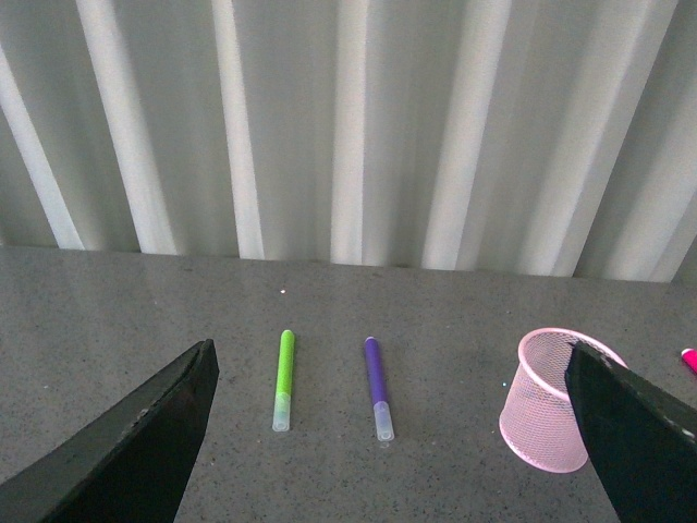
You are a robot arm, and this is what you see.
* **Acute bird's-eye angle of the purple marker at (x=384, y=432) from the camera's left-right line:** 86°
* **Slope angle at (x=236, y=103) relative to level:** 85°
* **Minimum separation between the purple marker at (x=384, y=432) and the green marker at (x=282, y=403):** 8.1cm
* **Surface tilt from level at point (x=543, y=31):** 83°
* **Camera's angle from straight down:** 60°
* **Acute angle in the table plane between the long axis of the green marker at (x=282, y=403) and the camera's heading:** 5°
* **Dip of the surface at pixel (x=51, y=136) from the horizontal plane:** 87°
